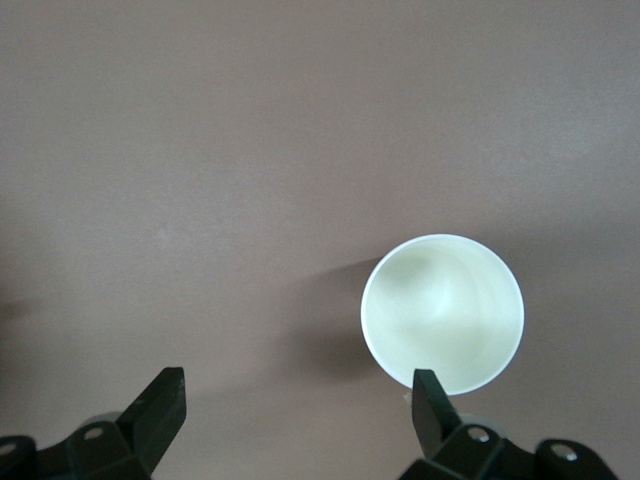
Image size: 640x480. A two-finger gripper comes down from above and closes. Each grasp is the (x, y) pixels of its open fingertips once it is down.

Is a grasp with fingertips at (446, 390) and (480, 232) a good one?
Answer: Yes

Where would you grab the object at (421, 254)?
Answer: [[423, 383], [470, 230]]

